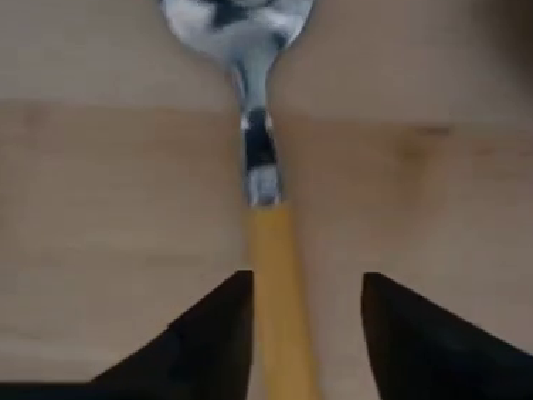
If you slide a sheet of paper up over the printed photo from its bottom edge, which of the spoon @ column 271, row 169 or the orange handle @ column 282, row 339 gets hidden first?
the orange handle
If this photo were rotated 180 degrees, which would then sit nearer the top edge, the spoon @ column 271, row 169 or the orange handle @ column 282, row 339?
the orange handle
